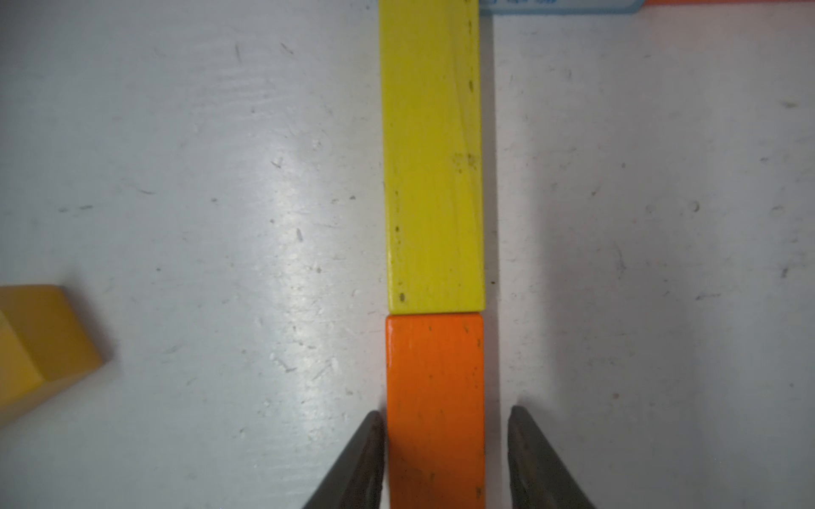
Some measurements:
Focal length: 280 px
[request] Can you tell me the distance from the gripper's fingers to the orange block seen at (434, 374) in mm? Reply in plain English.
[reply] It measures 24mm.
